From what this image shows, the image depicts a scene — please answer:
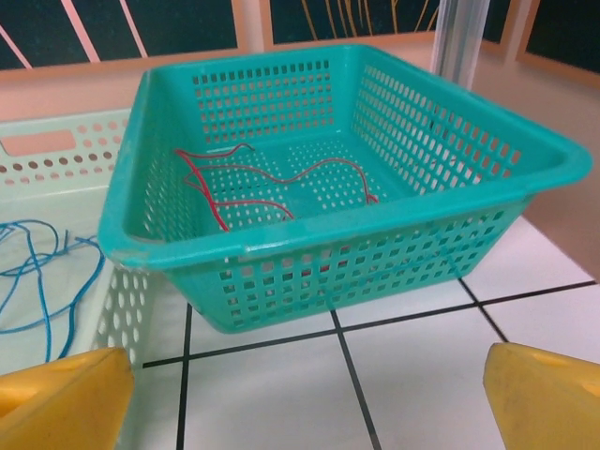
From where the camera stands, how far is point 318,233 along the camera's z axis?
0.16m

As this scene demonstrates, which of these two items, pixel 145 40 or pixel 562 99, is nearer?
pixel 562 99

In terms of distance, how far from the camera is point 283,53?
43.4 cm

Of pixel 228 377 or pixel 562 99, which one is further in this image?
pixel 562 99

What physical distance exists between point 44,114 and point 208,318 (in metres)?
0.39

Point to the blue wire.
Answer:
(46, 272)

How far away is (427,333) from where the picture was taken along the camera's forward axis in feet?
0.78

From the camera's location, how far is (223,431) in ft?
0.64

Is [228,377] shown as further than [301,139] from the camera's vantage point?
No

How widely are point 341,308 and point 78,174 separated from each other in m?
0.32

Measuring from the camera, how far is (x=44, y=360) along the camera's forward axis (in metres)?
0.23

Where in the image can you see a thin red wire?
(272,179)

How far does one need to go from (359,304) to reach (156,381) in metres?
0.14

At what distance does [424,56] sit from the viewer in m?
0.48

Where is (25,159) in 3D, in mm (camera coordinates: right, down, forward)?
(-281, -71, 375)

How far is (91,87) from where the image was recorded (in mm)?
434

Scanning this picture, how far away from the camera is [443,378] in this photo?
0.21 meters

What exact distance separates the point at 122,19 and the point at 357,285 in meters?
0.39

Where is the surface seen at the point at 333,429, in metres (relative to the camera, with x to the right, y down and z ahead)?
(0.018, 0.106, 0.194)
